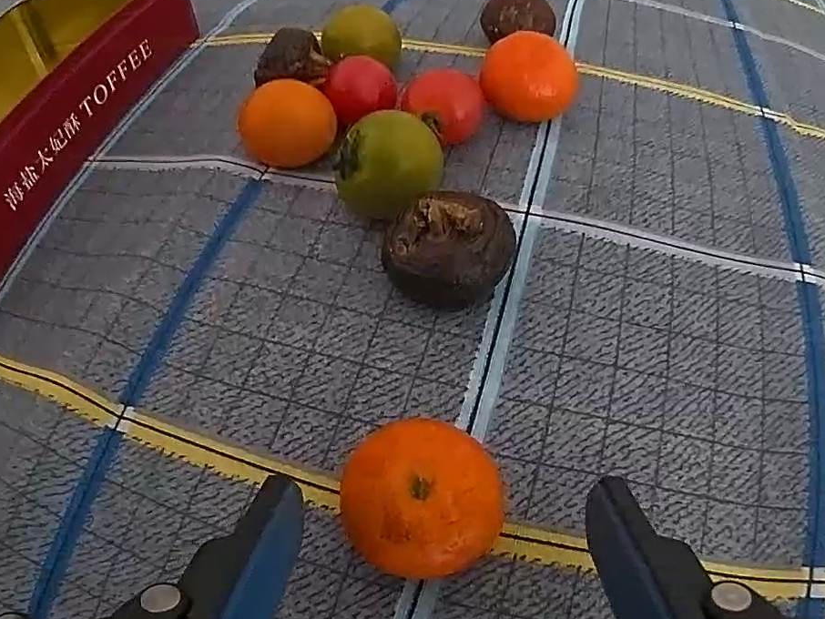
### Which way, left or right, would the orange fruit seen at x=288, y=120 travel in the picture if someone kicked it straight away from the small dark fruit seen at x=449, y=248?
left

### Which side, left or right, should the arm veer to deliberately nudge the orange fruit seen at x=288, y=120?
left

